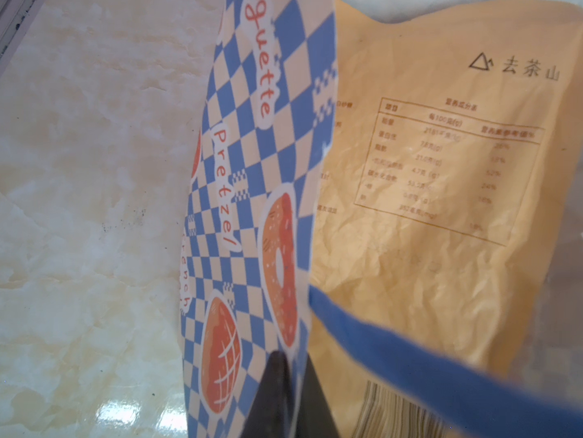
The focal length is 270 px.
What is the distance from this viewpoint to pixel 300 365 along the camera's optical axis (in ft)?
0.261

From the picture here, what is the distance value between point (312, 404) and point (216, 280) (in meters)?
0.100

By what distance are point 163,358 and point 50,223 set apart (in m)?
0.168

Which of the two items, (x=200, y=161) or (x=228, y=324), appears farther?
(x=200, y=161)

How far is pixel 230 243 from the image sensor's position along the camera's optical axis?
0.136 metres

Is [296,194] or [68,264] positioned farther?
[68,264]

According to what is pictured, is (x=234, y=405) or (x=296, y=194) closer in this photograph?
(x=296, y=194)

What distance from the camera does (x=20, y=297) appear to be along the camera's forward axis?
9.93 inches

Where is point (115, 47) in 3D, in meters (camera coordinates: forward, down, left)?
(0.309, -0.186, 0.204)

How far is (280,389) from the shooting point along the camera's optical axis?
0.077 meters

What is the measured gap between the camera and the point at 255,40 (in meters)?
0.097

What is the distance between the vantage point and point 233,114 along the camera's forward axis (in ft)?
0.396

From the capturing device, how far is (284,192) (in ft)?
0.302

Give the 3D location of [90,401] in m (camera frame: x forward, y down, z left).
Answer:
(0.257, 0.159, 0.188)

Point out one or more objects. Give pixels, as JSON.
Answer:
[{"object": "tan pouch", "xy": [455, 177]}]

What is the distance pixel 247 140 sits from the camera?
0.369 feet

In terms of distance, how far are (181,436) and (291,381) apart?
0.893 ft

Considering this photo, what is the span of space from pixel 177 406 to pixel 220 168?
10.01 inches
